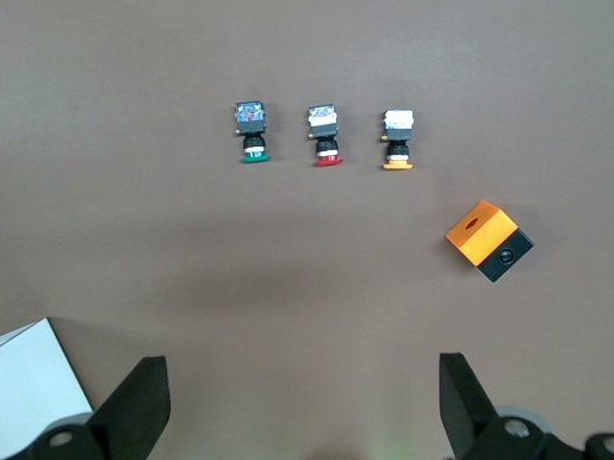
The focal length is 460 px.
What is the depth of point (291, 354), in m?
0.68
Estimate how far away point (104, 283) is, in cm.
65.8
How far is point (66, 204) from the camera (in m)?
0.64
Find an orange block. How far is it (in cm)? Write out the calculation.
Location: (487, 225)
Opposite edges: (461, 251), (502, 211)
Apparent span = √((502 − 461)² + (251 − 211)²) = 57 px
Actual span ≈ 7.0 cm
Depth = focal length × actual span / apparent span = 460 × 7.0 / 57 = 56.5 cm
